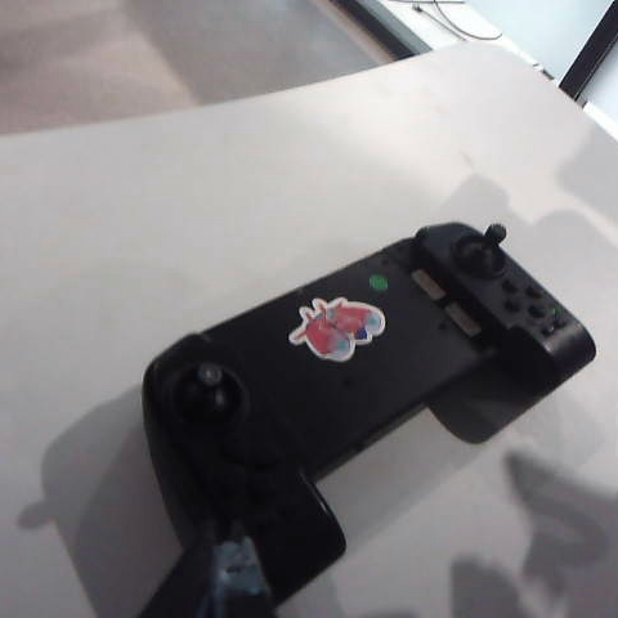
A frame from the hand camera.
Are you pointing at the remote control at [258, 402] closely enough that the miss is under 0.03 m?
No
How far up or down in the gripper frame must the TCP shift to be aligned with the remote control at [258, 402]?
Down: 7 cm
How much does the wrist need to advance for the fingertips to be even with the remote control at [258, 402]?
12 cm
